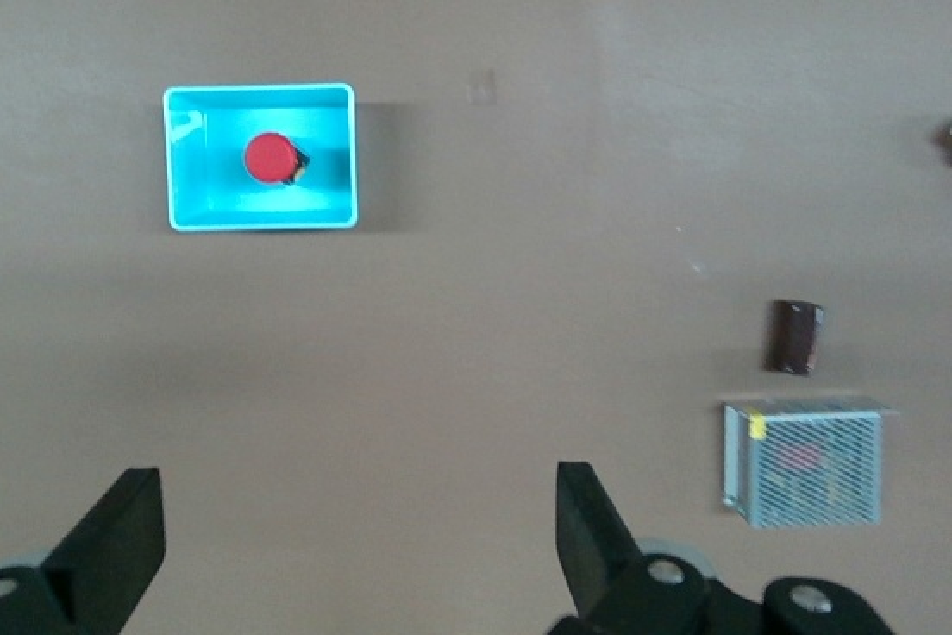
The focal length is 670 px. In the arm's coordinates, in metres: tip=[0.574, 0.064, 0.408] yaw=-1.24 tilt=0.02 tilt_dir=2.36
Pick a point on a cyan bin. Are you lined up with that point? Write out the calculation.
Cyan bin: at (263, 92)
Spot straight below the gripper: (403, 252)
Gap right in the image ≈ -0.108 m
Gap up in the image ≈ 0.135 m
Image right, in the arm's axes = (cos(yaw), sin(yaw)) = (cos(-1.24), sin(-1.24)) = (0.325, -0.946)
Image up, in the arm's axes = (-sin(yaw), cos(yaw)) = (0.946, 0.325)
Move = gap right × image right + gap up × image up = -0.108 × (0.325, -0.946) + 0.135 × (0.946, 0.325) = (0.093, 0.146) m
Target = tip + move = (0.574, 0.064) + (0.093, 0.146) = (0.667, 0.210) m
Distance to move = √(0.093² + 0.146²) = 0.173 m
Lined up (within 0.02 m)? 0.173 ≥ 0.02, so no
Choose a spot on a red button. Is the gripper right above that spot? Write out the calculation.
Red button: at (269, 157)
Spot straight below the gripper: (403, 252)
Gap right in the image ≈ -0.097 m
Gap up in the image ≈ 0.083 m
Image right, in the arm's axes = (cos(yaw), sin(yaw)) = (cos(-1.24), sin(-1.24)) = (0.325, -0.946)
Image up, in the arm's axes = (-sin(yaw), cos(yaw)) = (0.946, 0.325)
Move = gap right × image right + gap up × image up = -0.097 × (0.325, -0.946) + 0.083 × (0.946, 0.325) = (0.047, 0.119) m
Target = tip + move = (0.574, 0.064) + (0.047, 0.119) = (0.621, 0.183) m
Distance to move = √(0.047² + 0.119²) = 0.128 m
Lined up (within 0.02 m)? 0.128 ≥ 0.02, so no
